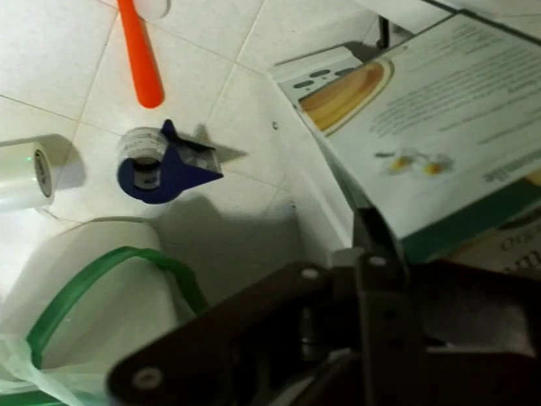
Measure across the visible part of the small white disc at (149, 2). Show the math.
Real size ≈ 2.9 cm
Endpoints: (135, 2), (170, 2)
Size in pixels = 170 - 135 = 35 px
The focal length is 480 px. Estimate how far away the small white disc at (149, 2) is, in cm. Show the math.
Depth = focal length · real size / size in pixels = 480 · 2.9 / 35 = 39.8 cm
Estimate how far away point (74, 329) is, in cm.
38.7
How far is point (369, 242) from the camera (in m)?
0.144
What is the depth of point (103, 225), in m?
0.487
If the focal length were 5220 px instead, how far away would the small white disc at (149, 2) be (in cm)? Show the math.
Depth = focal length · real size / size in pixels = 5220 · 2.9 / 35 = 432.5 cm
